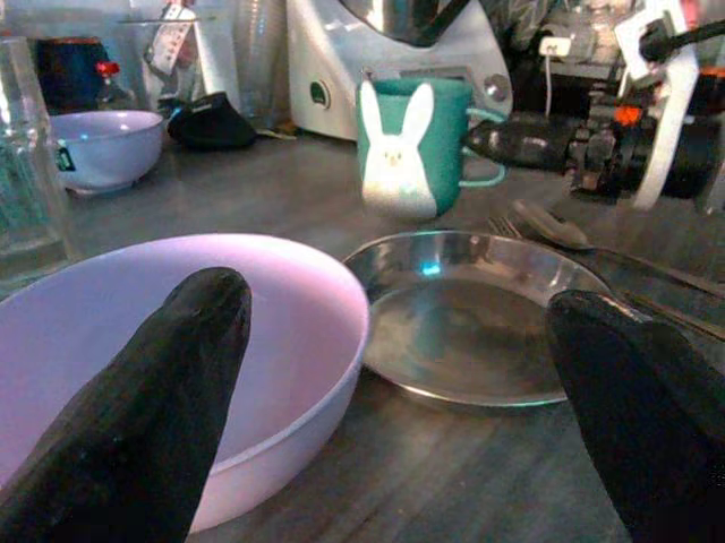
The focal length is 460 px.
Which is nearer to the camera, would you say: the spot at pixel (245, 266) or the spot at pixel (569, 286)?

the spot at pixel (245, 266)

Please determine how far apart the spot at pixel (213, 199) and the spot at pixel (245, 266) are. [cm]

25.2 cm

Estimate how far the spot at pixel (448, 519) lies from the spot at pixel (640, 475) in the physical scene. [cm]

11.6 cm

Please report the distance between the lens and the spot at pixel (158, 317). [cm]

7.6 cm

